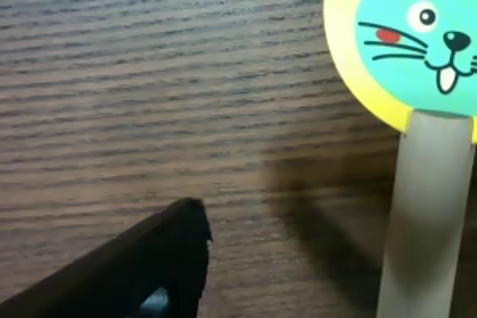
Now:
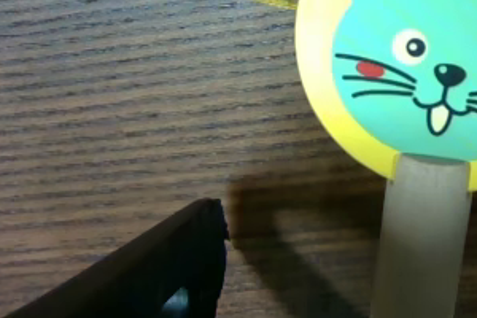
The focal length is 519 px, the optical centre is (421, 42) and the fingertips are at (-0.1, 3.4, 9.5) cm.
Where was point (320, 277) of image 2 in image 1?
[339, 229]
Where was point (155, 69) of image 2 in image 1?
[197, 39]
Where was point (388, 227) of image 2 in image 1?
[402, 176]
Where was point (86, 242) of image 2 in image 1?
[131, 196]
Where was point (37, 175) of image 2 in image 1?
[90, 135]
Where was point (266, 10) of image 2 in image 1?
out of view
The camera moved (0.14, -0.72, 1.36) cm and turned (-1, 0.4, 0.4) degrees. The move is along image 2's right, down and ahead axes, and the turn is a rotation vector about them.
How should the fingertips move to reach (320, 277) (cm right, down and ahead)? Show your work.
Same point in image 1: (339, 229)
Lens distortion: small
Without the rotation = (339, 229) rotated by (1, -0.4, -0.4) degrees = (337, 220)
Shift in y = 220 - 277 = -57 px
Pixels from centre = 220 - 42 = 178 px
Depth = (focal length × move down - pixels from centre × move ahead) / shift = (519 × (-0.72) - 178 × 1.36) / (-57) = (-373.68 - 242.08) / (-57) = -615.76 / (-57) = 10.8 cm
Right of the camera = (x - centre x) × depth / focal length = (320 - 421) × 10.8 / 519 = -2.1 cm
Down from the camera = (y - centre y) × depth / focal length = (277 - 42) × 10.8 / 519 = 4.9 cm
From the fingertips = (right, down, depth) - fingertips = (-2.1, 4.9, 10.8) - (-0.1, 3.4, 9.5) = (-2.0, 1.5, 1.3) cm
Between the fingers? no
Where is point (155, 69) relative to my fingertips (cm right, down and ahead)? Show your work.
Same point in image 1: (197, 39)
Lens distortion: small
Without the rotation = (197, 39) rotated by (1, -0.4, -0.4) degrees = (193, 31)
Shift in x = 193 - 155 = 38 px
Pixels from centre = 193 - 421 = -228 px
Depth = (focal length × move right - pixels from centre × move ahead) / shift = (519 × 0.14 - (-228) × 1.36) / 38 = (72.66 - (-310.08)) / 38 = 382.74 / 38 = 10.1 cm
Right of the camera = (x - centre x) × depth / focal length = (155 - 421) × 10.1 / 519 = -5.2 cm
Down from the camera = (y - centre y) × depth / focal length = (69 - 42) × 10.1 / 519 = 0.5 cm
From the fingertips = (right, down, depth) - fingertips = (-5.2, 0.5, 10.1) - (-0.1, 3.4, 9.5) = (-5.1, -2.9, 0.6) cm
Between the fingers? no
